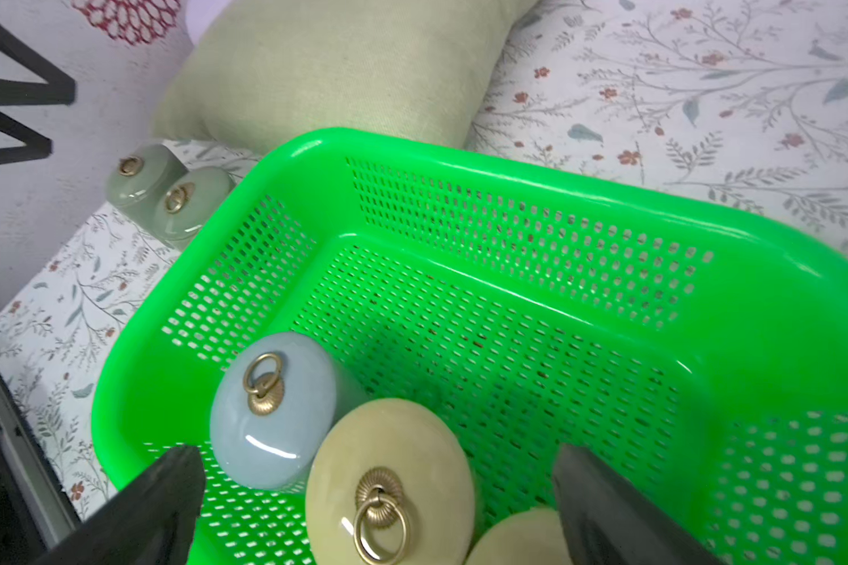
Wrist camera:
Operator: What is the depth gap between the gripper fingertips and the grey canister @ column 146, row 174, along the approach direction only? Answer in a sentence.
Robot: Projected onto the approach axis, the distance from the fingertips to the grey canister @ column 146, row 174 comes to 32.5 cm.
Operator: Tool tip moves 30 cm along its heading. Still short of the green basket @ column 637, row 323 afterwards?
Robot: Nope.
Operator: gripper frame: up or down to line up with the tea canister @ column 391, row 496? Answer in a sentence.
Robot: For pointing at the tea canister @ column 391, row 496, the required vertical shift in gripper coordinates is down.
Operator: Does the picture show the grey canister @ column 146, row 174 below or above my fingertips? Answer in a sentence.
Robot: The grey canister @ column 146, row 174 appears above the fingertips in the picture.
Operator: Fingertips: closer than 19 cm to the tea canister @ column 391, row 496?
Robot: Yep.
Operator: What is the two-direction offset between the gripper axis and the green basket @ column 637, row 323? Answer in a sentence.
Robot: To line the gripper up with the green basket @ column 637, row 323 in its own frame, it should move 16.7 cm right and 6.0 cm down.
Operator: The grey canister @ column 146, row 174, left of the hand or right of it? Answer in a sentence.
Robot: Measured against the claw, the grey canister @ column 146, row 174 lies left.
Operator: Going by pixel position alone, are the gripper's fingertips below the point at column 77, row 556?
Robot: Nope.
